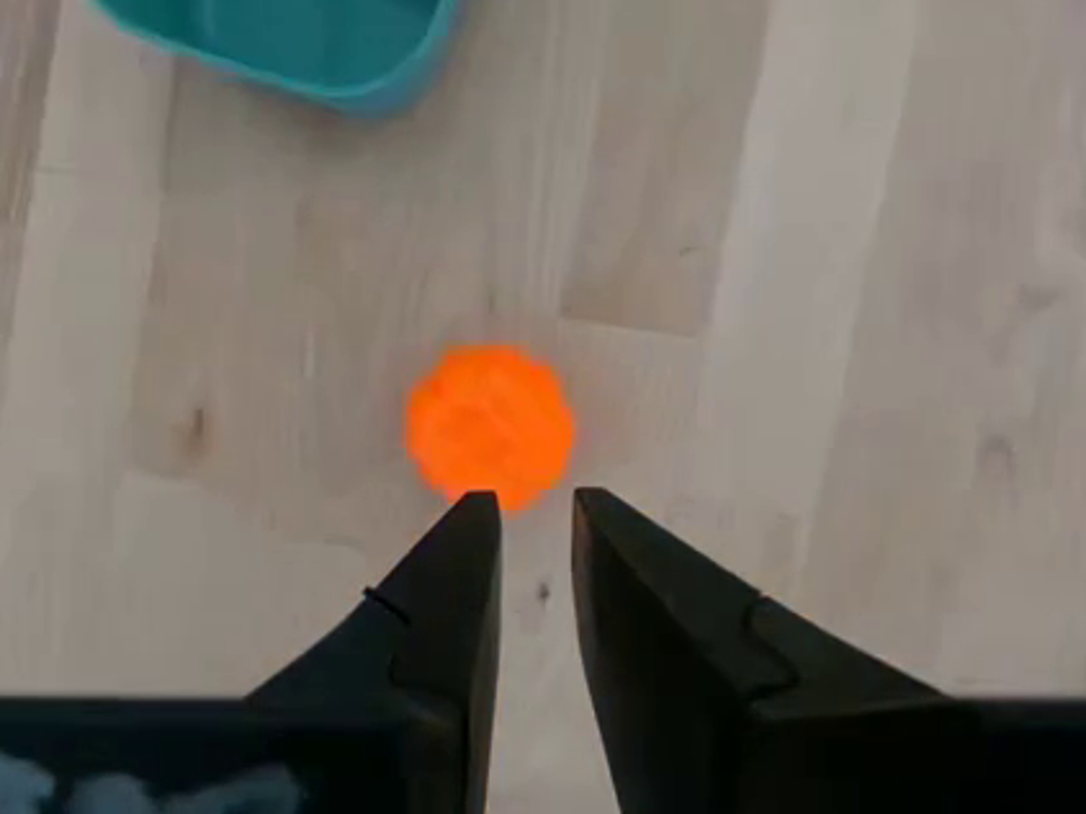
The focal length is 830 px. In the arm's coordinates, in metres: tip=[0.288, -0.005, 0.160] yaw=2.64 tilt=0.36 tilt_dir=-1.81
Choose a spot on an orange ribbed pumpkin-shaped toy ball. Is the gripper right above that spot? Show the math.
Orange ribbed pumpkin-shaped toy ball: pixel (490, 418)
Where the gripper would land: (531, 427)
Gap right in the picture: about -0.013 m
Gap up in the picture: about 0.002 m
Picture right, in the arm's axes = (cos(yaw), sin(yaw)) = (cos(2.64), sin(2.64)) = (-0.877, 0.481)
Picture up, in the arm's axes = (-sin(yaw), cos(yaw)) = (-0.481, -0.877)
Move = gap right * picture right + gap up * picture up = -0.013 * (-0.877, 0.481) + 0.002 * (-0.481, -0.877) = (0.010, -0.008) m
New position = tip + move = (0.288, -0.005) + (0.010, -0.008) = (0.298, -0.013) m
Distance to move = sqrt(0.010^2 + (-0.008)^2) = 0.013 m
Lined up (within 0.02 m)? 0.013 < 0.02, so yes
